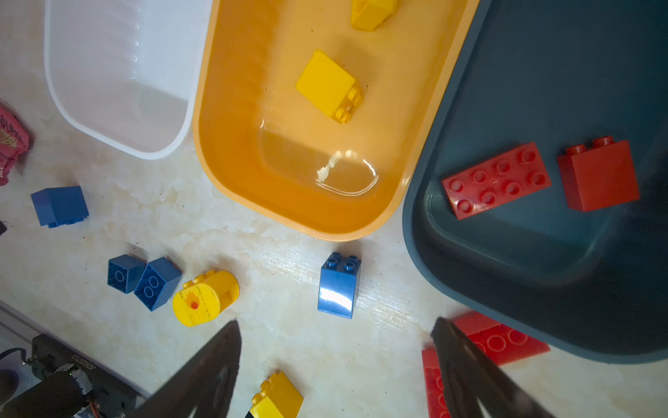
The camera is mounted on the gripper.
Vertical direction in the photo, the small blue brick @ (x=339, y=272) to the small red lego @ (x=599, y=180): up.
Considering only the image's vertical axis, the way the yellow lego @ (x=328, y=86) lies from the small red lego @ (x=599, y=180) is up.
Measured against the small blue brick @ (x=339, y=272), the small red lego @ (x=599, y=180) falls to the right in the image.
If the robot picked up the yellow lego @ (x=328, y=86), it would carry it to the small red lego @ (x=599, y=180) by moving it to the right in the frame.
